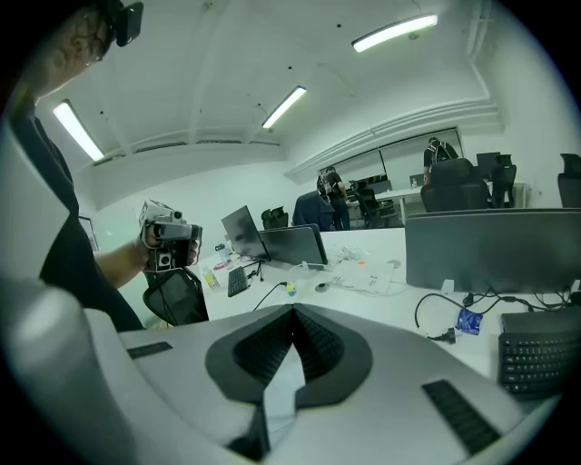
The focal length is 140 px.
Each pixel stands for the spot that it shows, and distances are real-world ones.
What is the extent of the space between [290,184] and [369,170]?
7.784ft

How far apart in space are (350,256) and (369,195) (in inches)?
79.08

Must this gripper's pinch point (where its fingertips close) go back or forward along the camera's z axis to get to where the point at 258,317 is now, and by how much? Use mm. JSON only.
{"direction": "back", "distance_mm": 24}

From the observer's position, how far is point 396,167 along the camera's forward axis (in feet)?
8.352

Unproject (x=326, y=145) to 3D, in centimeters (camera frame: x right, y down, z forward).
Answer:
(85.1, -232.8, 314.2)

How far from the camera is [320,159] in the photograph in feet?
10.968

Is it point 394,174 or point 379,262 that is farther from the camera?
point 394,174

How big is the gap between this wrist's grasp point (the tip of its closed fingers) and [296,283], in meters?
0.560

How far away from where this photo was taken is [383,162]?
2.703m

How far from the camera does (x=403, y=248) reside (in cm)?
62.1

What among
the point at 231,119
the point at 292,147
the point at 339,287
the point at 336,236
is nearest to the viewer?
the point at 339,287

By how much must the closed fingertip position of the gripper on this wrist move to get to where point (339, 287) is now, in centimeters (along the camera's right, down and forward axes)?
(20.5, 16.9, 44.2)

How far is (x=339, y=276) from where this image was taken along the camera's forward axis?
0.600 meters

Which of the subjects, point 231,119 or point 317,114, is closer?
point 231,119

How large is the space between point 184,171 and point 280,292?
3435mm

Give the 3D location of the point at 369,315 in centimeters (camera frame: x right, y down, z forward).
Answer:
(23.9, 25.4, 36.6)

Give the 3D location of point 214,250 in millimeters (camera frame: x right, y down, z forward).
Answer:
(-1691, 319, 2696)

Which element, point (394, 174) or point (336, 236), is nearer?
point (336, 236)

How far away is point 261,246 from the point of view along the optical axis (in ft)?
2.651

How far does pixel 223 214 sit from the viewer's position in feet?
9.555

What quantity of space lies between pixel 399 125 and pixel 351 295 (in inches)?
125.88

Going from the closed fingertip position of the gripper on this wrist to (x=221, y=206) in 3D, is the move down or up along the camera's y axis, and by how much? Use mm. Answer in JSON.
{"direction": "up", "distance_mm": 714}

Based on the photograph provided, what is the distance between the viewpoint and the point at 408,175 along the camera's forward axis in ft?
7.914

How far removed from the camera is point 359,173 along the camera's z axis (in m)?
3.264

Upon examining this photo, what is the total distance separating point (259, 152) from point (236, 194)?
1640 mm

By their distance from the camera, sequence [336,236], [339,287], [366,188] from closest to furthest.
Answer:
[339,287], [336,236], [366,188]

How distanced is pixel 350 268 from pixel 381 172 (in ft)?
11.046
